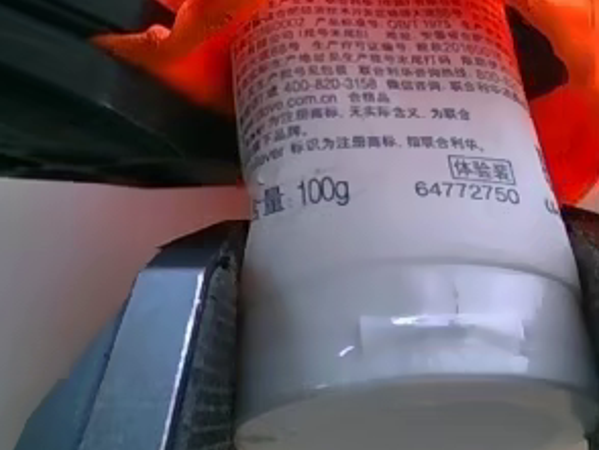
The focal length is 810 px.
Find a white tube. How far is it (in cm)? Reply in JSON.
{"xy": [418, 339], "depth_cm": 7.2}
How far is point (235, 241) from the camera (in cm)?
9.0
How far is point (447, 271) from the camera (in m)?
0.077
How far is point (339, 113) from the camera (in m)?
0.088
